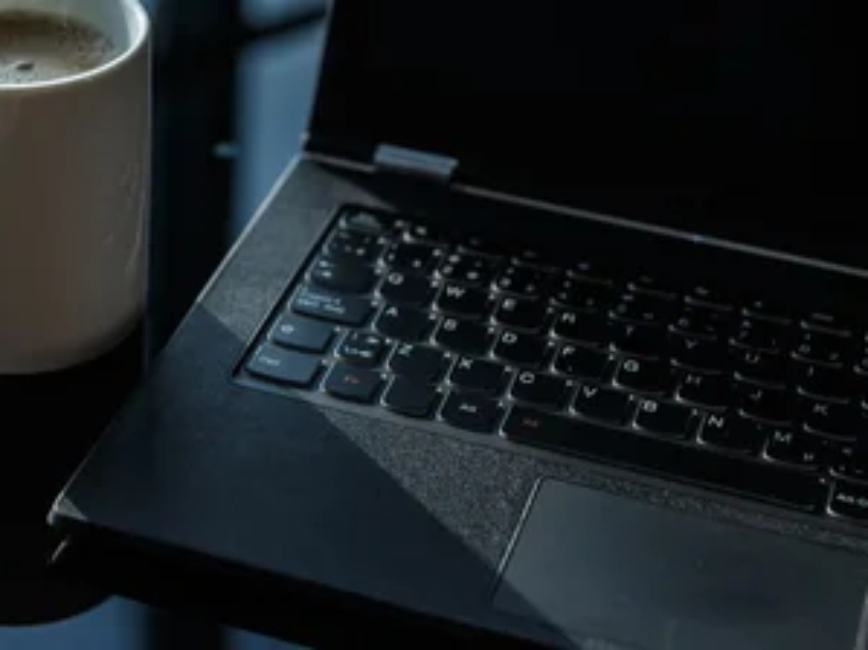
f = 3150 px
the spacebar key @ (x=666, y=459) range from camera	88.9 cm
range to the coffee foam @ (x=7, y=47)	95.1 cm
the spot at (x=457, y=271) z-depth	96.7 cm
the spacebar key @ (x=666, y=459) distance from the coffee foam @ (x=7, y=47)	23.1 cm
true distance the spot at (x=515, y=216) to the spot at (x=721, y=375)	10.7 cm
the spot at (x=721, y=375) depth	92.3 cm
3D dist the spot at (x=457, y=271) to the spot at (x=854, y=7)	14.9 cm
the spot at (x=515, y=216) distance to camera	100.6 cm
